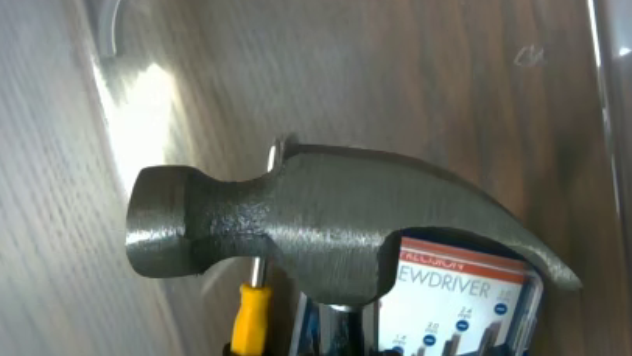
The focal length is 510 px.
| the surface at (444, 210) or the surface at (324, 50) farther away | the surface at (324, 50) |
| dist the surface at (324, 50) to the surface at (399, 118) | 3 cm |
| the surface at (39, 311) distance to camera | 20 cm |
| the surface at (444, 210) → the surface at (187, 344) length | 14 cm |
